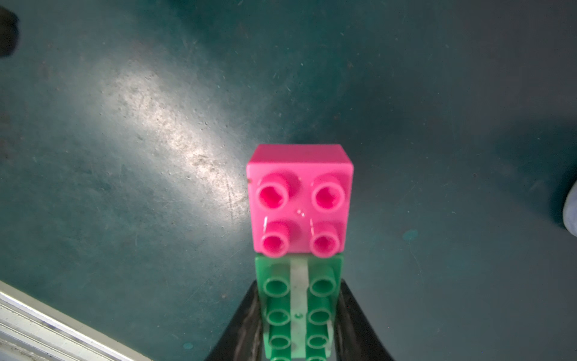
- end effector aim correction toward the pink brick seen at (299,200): 2 mm to the right and 50 mm up
